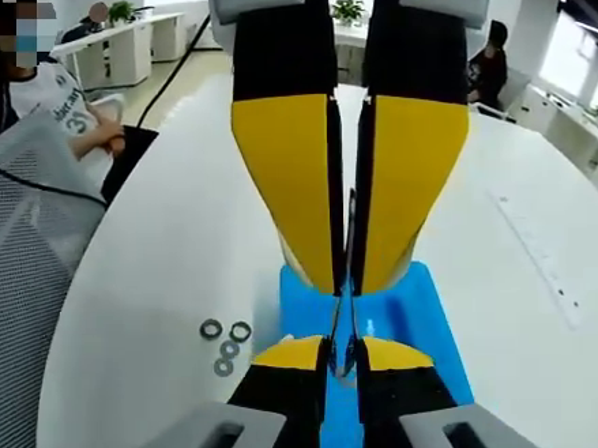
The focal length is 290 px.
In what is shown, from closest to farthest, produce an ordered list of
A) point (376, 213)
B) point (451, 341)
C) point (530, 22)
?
point (376, 213) → point (451, 341) → point (530, 22)

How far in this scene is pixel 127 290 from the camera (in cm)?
23.8

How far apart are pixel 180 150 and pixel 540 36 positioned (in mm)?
4879

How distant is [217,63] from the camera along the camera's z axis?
3409 millimetres

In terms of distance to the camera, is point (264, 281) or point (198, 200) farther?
point (198, 200)

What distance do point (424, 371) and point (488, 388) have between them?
0.20 m

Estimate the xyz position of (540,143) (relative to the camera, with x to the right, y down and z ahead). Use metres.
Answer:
(0.802, -0.268, 0.692)

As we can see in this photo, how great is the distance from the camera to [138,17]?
9.318ft

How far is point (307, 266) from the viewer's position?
0.218ft

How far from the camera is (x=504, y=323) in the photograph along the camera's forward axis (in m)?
0.24

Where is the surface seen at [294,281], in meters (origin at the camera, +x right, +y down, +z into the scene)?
(-0.004, 0.043, 0.213)

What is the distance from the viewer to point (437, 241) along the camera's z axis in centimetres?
32.3

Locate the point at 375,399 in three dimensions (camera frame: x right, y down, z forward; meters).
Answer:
(0.019, 0.048, 0.066)

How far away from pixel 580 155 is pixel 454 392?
315.4cm

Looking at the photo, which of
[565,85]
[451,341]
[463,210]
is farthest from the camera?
[565,85]

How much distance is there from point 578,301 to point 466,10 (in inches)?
17.15

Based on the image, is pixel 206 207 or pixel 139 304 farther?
pixel 206 207

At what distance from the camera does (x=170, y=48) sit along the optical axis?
3256 millimetres

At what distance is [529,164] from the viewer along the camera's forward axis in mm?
538

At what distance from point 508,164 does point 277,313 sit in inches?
23.62

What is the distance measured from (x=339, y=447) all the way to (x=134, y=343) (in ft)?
0.59

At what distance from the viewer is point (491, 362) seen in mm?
206
